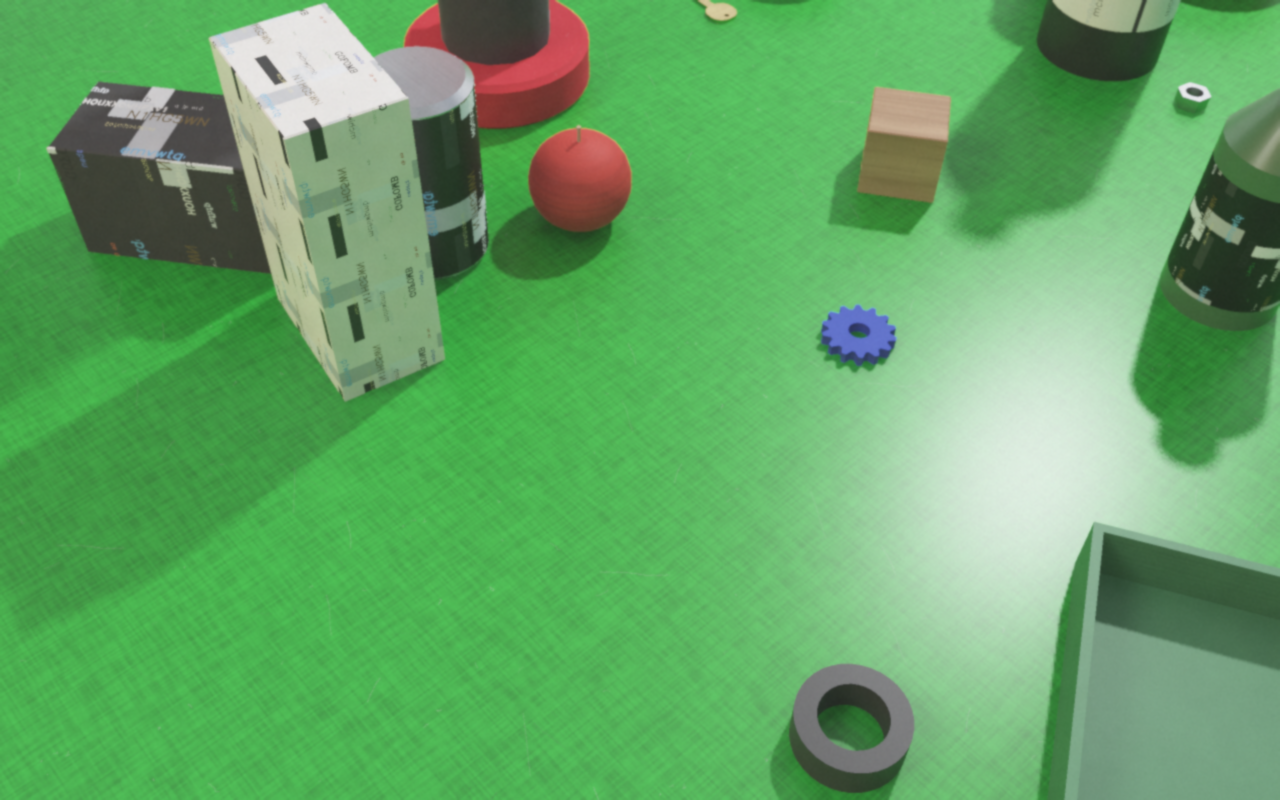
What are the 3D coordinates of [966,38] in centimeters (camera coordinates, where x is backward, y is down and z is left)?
(-94.6, -26.8, -24.2)

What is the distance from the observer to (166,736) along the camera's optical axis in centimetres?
56.1

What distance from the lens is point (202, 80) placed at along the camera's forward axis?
35.23 inches

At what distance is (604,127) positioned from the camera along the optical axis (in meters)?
0.865

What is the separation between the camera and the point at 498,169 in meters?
0.833

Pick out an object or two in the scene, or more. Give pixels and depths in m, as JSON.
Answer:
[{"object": "box", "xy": [334, 194], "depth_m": 0.600}, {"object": "gear", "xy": [855, 346], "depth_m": 0.719}]

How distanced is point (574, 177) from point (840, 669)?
1.098ft

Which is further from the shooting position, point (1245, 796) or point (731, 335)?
point (731, 335)

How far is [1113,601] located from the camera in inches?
24.13

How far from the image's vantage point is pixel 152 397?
695mm

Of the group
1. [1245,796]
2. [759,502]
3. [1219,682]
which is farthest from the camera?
[759,502]

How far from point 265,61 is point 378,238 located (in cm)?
9.8

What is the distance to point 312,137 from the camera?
57.3 centimetres

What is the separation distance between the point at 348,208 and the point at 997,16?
0.579 meters

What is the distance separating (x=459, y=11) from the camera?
82.7cm

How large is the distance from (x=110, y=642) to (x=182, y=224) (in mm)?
263

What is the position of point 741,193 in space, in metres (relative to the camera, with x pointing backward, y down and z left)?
(-0.820, -0.133, -0.065)

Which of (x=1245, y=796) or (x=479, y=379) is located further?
(x=479, y=379)
